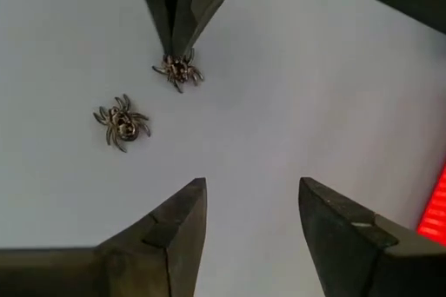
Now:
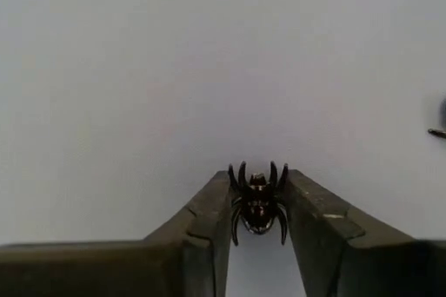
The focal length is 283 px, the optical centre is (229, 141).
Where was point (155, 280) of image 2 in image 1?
on the gripper
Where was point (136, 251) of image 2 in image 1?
on the gripper
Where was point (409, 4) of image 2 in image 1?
out of view
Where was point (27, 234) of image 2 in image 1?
out of view
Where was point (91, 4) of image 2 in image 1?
out of view
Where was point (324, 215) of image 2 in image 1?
on the gripper
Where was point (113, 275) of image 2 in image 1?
on the gripper
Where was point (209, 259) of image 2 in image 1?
on the gripper
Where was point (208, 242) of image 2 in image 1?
on the gripper
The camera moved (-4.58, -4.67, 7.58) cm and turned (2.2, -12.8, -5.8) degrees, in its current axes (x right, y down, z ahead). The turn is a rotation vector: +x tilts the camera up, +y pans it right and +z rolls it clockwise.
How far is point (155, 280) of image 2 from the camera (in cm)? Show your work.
Match in image 1: it moves with the camera, so can't triangulate
Depth ≈ 3.5 cm
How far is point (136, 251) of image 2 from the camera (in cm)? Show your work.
Match in image 1: it moves with the camera, so can't triangulate
Depth ≈ 3.5 cm
